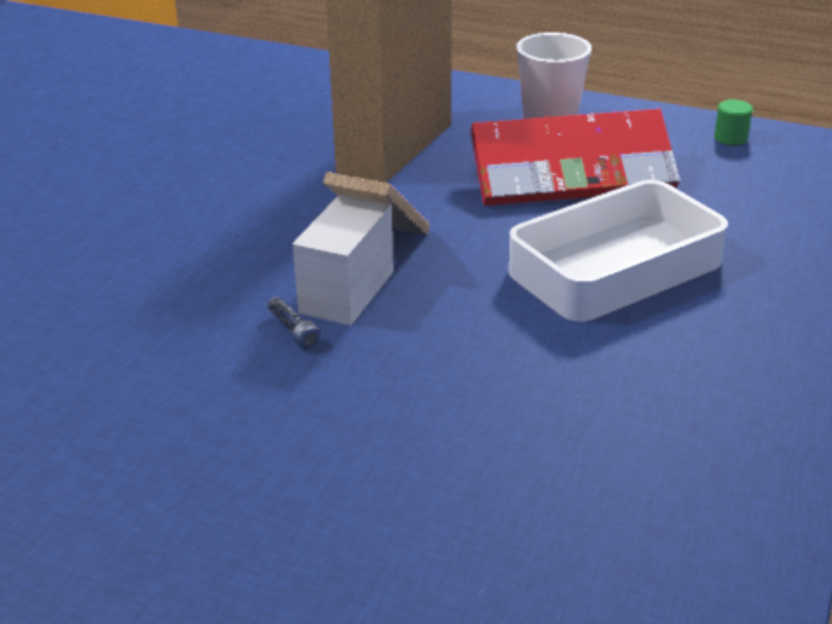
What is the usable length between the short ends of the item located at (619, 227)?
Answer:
approximately 0.146 meters
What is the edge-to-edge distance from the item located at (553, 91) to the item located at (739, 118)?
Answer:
approximately 0.124 meters
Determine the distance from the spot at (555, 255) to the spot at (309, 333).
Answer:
approximately 0.215 meters
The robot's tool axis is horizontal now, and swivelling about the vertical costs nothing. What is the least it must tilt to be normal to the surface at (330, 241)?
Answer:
approximately 89 deg
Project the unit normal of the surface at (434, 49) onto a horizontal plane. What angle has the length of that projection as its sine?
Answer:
approximately 90 deg
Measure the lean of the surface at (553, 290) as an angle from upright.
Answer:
approximately 0 deg
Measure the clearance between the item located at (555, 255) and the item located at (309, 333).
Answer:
approximately 0.164 meters
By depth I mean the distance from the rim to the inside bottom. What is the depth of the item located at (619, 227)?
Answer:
approximately 0.031 meters
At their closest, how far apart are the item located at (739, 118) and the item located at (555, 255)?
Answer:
approximately 0.157 meters
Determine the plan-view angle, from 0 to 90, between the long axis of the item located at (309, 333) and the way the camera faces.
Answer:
approximately 33 deg
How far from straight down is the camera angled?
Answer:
approximately 55 deg
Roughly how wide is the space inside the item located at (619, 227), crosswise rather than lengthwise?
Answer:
approximately 0.084 meters
